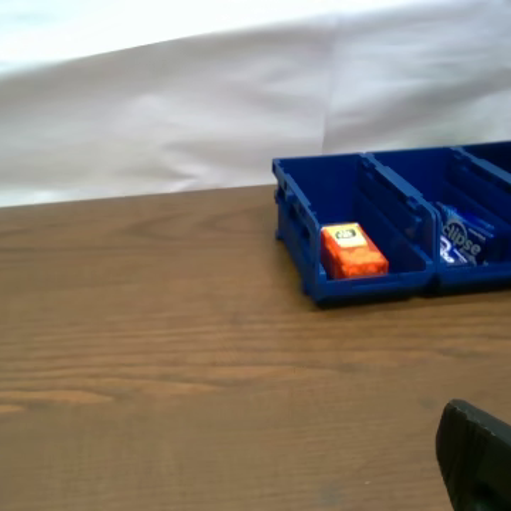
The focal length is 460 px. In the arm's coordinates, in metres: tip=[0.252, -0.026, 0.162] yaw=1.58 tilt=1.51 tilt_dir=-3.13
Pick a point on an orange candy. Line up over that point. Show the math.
Orange candy: pixel (352, 257)
Where the gripper would land: below the picture
Gap right in the picture ≈ 0.101 m
Gap up in the picture ≈ 0.273 m
Picture right, in the arm's axes = (cos(yaw), sin(yaw)) = (cos(1.58), sin(1.58)) = (-0.009, 1.000)
Picture up, in the arm's axes = (-sin(yaw), cos(yaw)) = (-1.000, -0.009)
Move = gap right × picture right + gap up × picture up = 0.101 × (-0.009, 1.000) + 0.273 × (-1.000, -0.009) = (-0.274, 0.099) m
Goal = tip + move = (0.252, -0.026) + (-0.274, 0.099) = (-0.022, 0.073) m
Distance to move = √((-0.274)² + 0.099²) = 0.291 m
Lined up before the move (within 0.02 m)? 0.291 ≥ 0.02, so no
